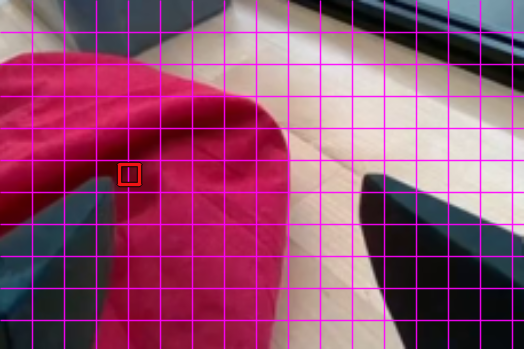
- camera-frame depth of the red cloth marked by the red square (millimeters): 217
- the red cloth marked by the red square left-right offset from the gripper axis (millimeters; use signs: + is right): -36
